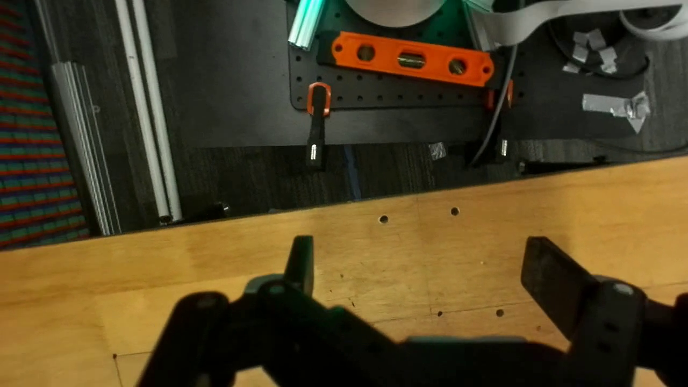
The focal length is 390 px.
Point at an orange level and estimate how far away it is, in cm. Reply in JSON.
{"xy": [407, 58], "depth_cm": 47.4}
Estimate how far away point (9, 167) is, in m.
0.983
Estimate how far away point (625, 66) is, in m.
0.475
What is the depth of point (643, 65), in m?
0.474
